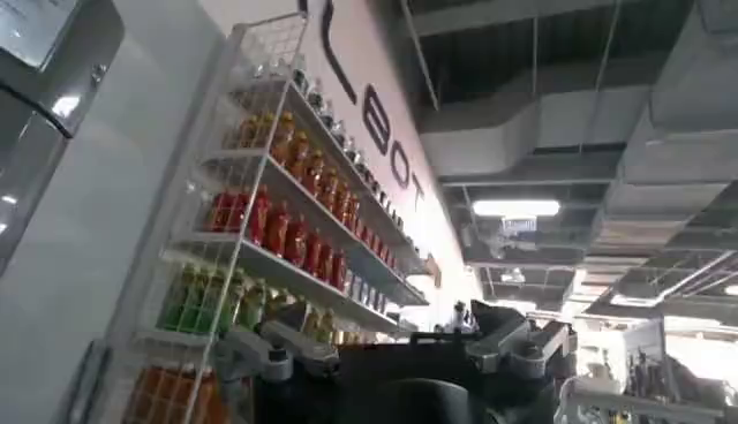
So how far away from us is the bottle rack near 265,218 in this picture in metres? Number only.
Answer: 1.27
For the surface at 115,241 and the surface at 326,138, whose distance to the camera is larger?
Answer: surface at 326,138
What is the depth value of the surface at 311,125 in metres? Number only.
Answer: 1.51
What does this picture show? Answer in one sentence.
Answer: It shows a tall white shelf unit filled with rows of colorful drink bottles, seen from a low, tilted angle, with dark robotic equipment at the bottom of the view.
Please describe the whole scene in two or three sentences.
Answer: The camera looks up at a white rack with wire mesh on its side, its shelves lined with bottles in orange, red, green and other colors. Behind it is a white wall with large dark lettering, and on the right the ceiling has exposed ducts and bright lights. Black and gray mechanical parts fill the bottom center, and the far right background is washed out by bright light.
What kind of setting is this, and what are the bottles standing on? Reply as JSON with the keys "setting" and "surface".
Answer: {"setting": "large indoor space with exposed ceiling ducts", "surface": "white shelves"}
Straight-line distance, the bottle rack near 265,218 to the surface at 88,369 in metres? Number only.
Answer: 0.63
